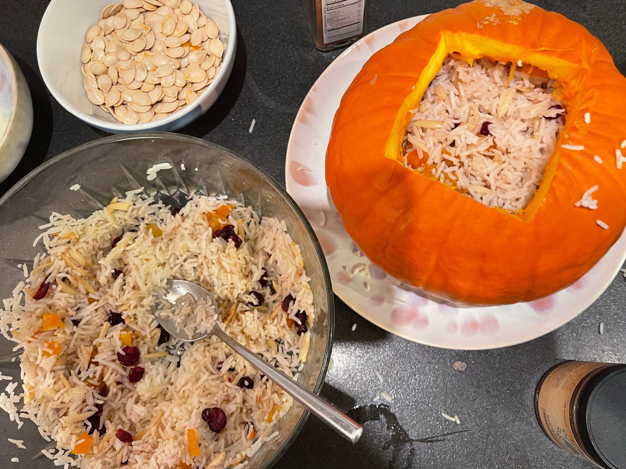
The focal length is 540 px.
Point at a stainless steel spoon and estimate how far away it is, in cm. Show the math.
Pixel: (261, 364)
Edges: (167, 293), (359, 438)
Apparent size = sqrt((359 - 167)^2 + (438 - 293)^2) = 241 px
Physical size ≈ 17.0 cm
Depth = focal length * physical size / apparent size = 540 * 17.0 / 241 = 38.1 cm
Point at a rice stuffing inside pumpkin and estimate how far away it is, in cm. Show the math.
Pixel: (486, 131)
Edges: (406, 139), (563, 122)
Apparent size = sqrt((563 - 406)^2 + (139 - 122)^2) = 158 px
Physical size ≈ 11.5 cm
Depth = focal length * physical size / apparent size = 540 * 11.5 / 158 = 39.3 cm
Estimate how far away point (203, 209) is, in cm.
48.4
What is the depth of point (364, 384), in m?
0.518
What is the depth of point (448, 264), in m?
0.399
